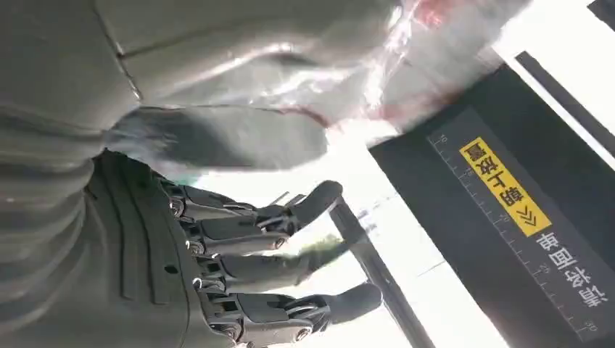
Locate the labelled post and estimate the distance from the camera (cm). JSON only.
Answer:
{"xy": [508, 196], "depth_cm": 26.3}

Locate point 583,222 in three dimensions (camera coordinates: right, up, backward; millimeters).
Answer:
(214, -37, -242)

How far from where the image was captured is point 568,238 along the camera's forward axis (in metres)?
0.243

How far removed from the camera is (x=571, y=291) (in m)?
0.238

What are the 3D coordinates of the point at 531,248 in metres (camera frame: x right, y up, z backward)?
(0.181, -0.059, -0.252)

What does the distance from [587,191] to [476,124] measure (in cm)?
9.7

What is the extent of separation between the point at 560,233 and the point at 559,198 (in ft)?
0.093

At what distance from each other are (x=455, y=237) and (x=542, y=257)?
65 millimetres

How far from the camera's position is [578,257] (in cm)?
23.9

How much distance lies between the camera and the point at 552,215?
0.817ft

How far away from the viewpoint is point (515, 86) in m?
0.276

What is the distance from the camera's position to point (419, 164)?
0.295m

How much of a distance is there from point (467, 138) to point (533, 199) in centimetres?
7.3

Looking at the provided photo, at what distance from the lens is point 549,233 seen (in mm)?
249

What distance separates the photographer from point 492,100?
28.0 cm
